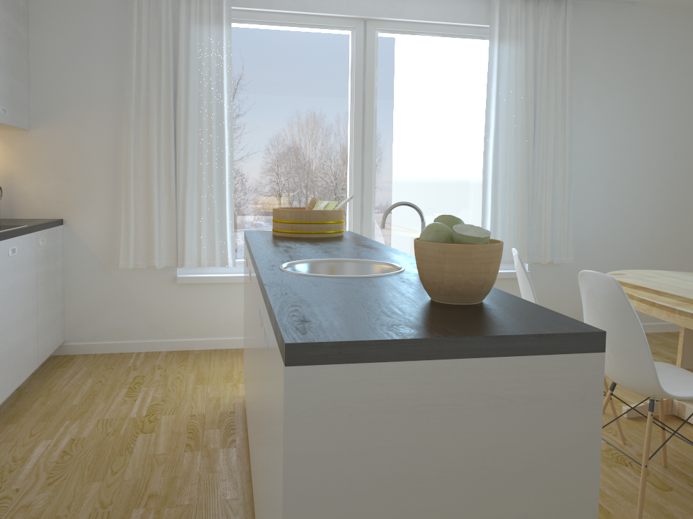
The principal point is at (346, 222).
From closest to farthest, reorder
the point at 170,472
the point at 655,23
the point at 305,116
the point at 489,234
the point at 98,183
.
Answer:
the point at 489,234 → the point at 170,472 → the point at 98,183 → the point at 305,116 → the point at 655,23

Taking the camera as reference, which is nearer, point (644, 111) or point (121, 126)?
point (121, 126)

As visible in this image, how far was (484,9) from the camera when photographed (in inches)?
182

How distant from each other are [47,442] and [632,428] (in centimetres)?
285

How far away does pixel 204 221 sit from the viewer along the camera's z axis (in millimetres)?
4192

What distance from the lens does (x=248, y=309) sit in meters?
2.72

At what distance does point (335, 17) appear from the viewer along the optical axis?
4.46 meters

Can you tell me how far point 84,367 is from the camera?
3903 millimetres

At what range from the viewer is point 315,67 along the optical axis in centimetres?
449

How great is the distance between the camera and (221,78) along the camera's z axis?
13.8 ft

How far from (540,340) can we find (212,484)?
1800 millimetres

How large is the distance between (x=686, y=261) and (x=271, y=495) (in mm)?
4912

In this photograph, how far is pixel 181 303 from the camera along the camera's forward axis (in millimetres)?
4313

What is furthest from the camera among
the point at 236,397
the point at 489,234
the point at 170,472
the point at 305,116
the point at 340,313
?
the point at 305,116

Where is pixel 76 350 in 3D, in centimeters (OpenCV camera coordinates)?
(-189, 90, 418)

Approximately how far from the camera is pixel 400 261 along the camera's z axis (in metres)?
2.09

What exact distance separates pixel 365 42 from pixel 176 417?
2972 millimetres

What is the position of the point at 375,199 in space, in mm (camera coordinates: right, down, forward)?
(228, -176, 4639)

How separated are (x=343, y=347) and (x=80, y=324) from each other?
3702 millimetres

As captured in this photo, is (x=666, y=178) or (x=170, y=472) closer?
(x=170, y=472)

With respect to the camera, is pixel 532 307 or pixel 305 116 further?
pixel 305 116

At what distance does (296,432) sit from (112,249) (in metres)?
3.54

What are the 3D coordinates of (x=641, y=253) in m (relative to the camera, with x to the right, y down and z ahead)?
(2.47, 0.26, 5.02)
